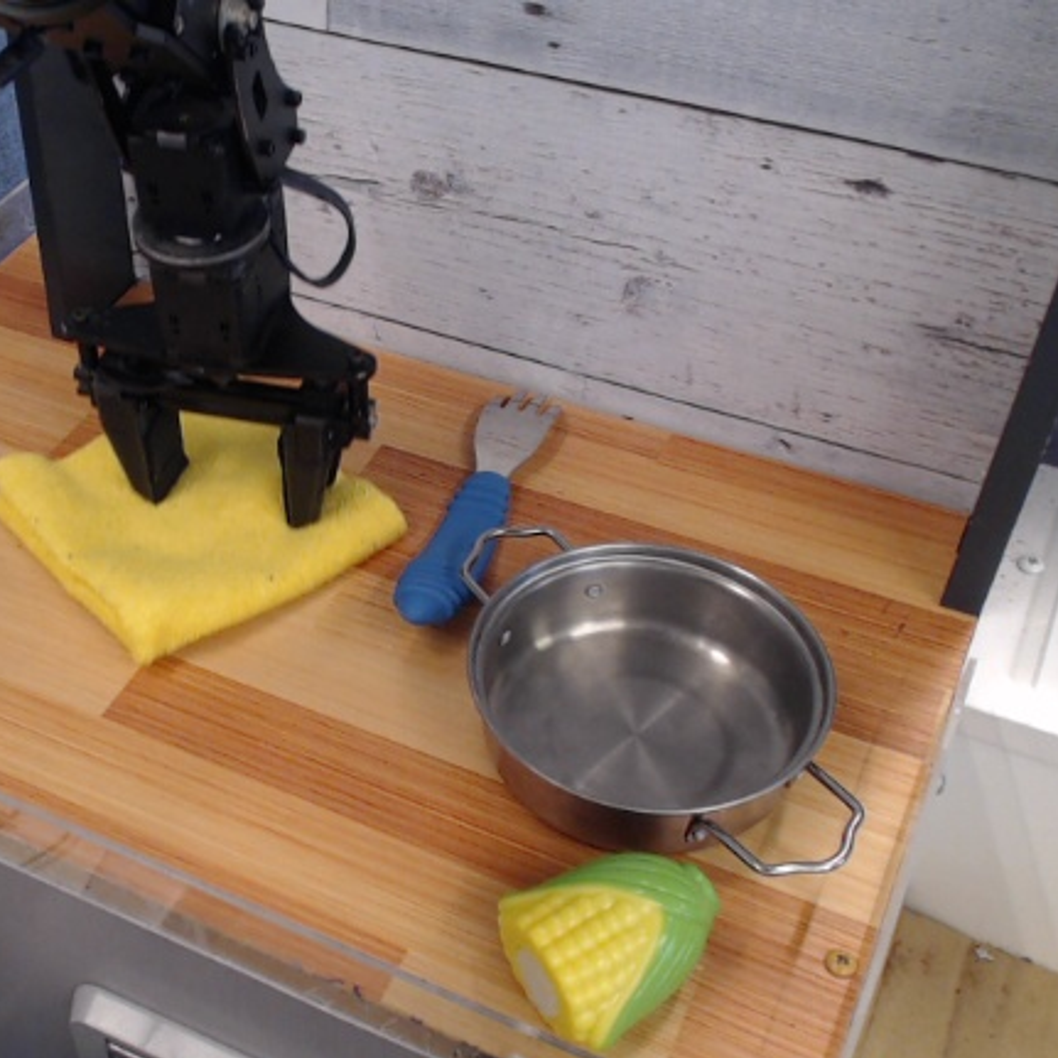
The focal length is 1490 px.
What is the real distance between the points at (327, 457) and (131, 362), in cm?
7.2
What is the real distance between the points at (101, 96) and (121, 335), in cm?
8.9
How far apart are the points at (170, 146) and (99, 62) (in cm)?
2.8
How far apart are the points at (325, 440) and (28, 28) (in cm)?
15.9
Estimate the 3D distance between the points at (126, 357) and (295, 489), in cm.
7.0
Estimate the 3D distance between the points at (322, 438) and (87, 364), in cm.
8.6
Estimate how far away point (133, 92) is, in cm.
42.5
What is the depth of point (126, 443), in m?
0.499
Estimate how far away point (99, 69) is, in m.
0.400
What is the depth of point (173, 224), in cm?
42.9
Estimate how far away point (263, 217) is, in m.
0.438
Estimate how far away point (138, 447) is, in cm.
50.0
